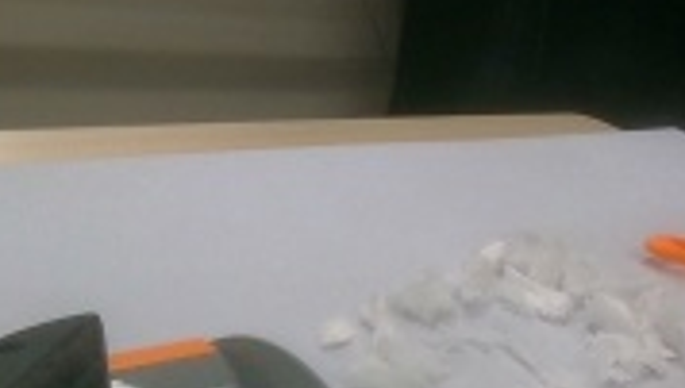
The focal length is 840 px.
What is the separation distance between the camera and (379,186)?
1.573ft

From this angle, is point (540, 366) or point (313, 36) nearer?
point (540, 366)

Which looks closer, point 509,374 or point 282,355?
point 282,355

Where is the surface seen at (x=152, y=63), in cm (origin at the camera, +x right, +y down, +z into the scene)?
(-35.3, -24.0, 163.7)

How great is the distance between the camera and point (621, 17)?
4.540 feet

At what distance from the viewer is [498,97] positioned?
5.241 feet

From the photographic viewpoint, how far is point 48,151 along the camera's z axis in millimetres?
489

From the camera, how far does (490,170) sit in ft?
1.772

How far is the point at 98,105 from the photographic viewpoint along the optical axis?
161.1cm

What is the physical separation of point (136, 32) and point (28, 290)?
1.344m

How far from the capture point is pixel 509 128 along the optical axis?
704mm

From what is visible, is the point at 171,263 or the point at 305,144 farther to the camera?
the point at 305,144

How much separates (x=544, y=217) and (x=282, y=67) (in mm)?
1363

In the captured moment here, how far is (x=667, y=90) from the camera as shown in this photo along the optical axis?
128.6 centimetres

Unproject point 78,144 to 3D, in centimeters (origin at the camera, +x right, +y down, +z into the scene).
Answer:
(-15.4, -2.8, 51.1)

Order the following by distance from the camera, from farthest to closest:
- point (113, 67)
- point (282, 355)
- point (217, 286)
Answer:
point (113, 67) → point (217, 286) → point (282, 355)

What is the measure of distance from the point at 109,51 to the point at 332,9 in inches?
18.86

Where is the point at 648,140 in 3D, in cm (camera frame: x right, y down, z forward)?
(25.6, -4.5, 69.3)

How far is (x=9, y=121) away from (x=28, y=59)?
113mm

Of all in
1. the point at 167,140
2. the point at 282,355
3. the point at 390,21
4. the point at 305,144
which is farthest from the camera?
the point at 390,21

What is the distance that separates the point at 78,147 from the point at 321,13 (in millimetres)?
1340

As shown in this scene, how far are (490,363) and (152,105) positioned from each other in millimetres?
1430

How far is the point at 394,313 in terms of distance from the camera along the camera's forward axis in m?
0.346
